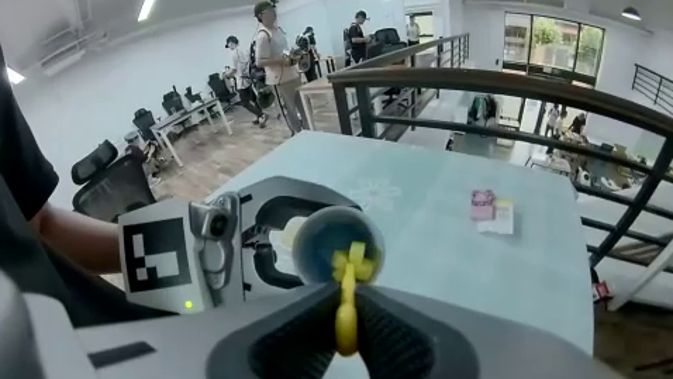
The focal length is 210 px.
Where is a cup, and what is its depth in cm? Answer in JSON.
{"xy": [330, 230], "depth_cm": 18.2}
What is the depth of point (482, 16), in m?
4.494
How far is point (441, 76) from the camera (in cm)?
73.9
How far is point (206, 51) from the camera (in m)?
4.170
